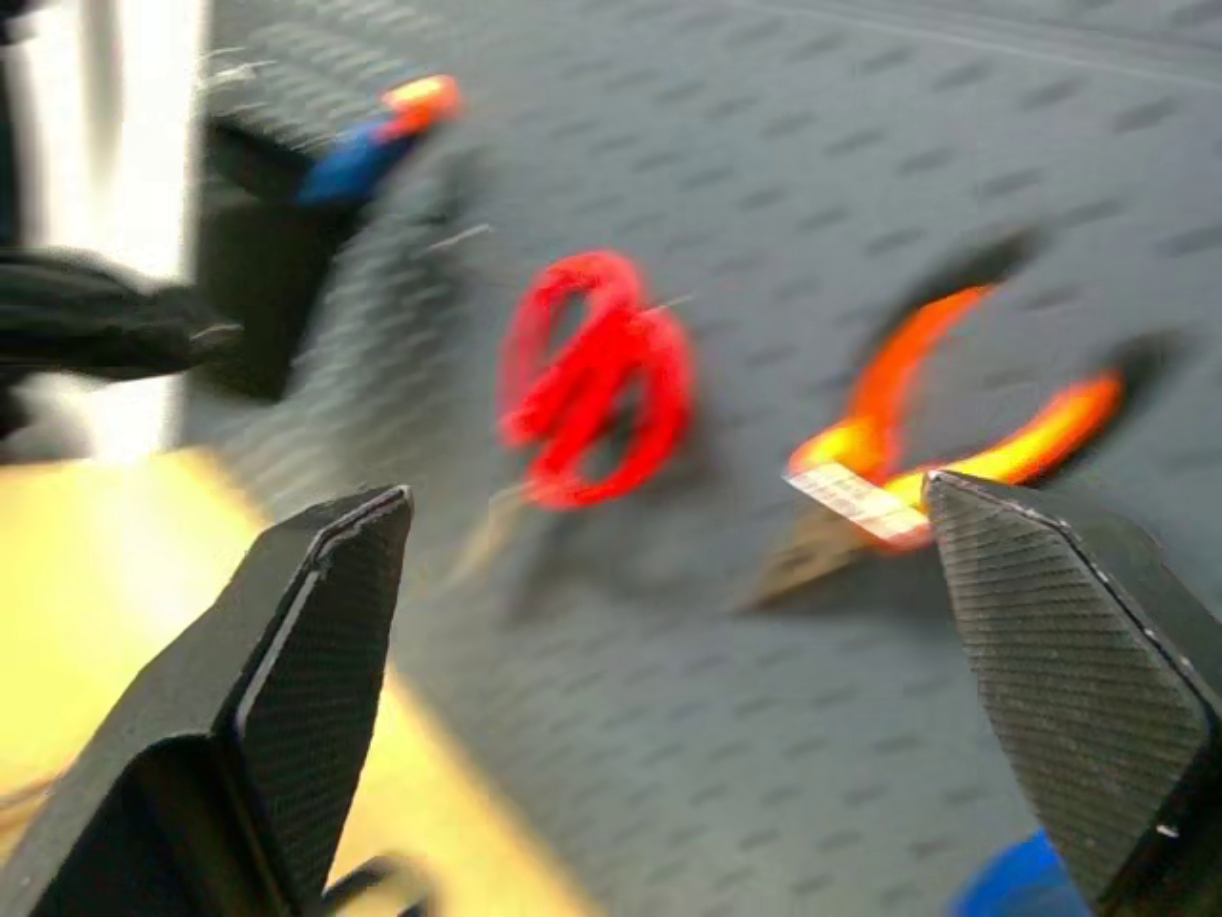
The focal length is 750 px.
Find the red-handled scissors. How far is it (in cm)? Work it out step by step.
Position in the image: (558, 400)
Edges: (597, 251), (597, 503)
Apparent span = 503 − 251 = 252 px
Real span ≈ 10.1 cm
Depth = focal length × real span ÷ apparent span = 750 × 10.1 ÷ 252 = 30.1 cm
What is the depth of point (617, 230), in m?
0.300
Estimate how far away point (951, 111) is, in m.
0.215
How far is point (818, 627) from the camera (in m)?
0.263
